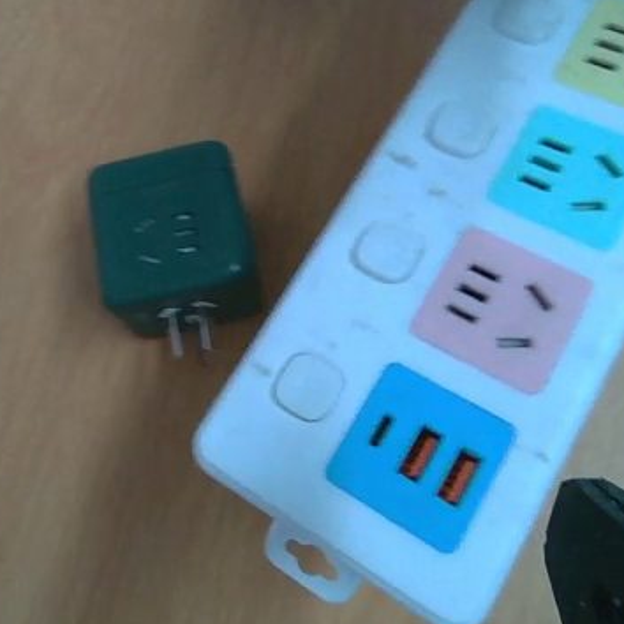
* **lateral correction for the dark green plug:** Left.
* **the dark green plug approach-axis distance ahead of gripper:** 15 cm.
